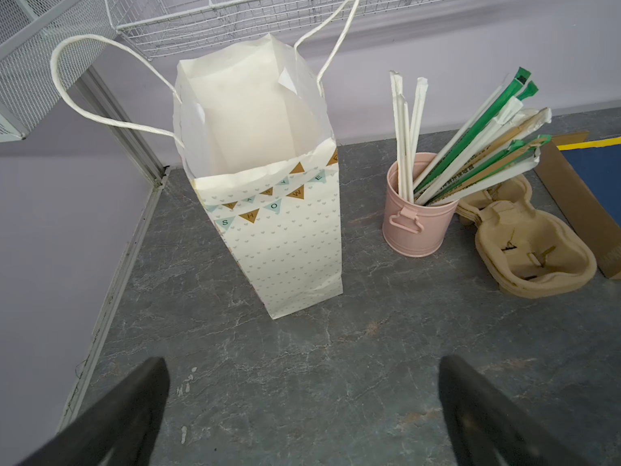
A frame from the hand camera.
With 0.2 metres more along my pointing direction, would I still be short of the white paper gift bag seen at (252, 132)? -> Yes
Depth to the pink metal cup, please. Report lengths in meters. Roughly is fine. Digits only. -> 0.36
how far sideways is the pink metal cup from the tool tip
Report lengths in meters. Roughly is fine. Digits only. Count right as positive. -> 0.16
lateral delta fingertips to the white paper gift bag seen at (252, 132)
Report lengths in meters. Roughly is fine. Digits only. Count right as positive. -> -0.06
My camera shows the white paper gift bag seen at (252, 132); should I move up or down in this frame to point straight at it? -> up
